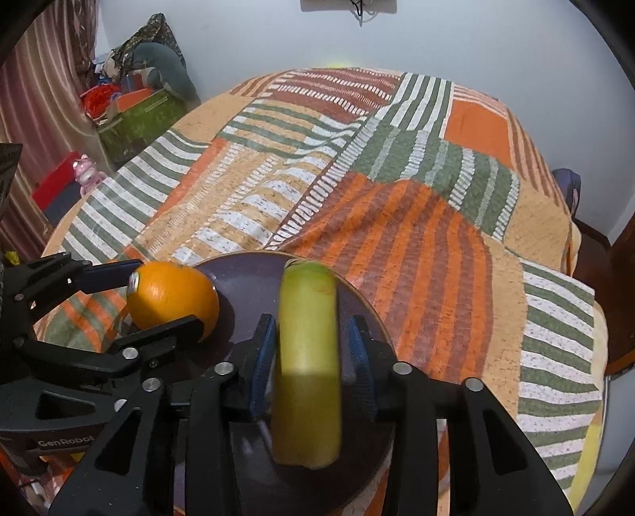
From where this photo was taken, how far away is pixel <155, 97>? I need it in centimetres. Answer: 94.6 cm
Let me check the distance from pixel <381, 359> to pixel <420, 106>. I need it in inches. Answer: 15.5 in
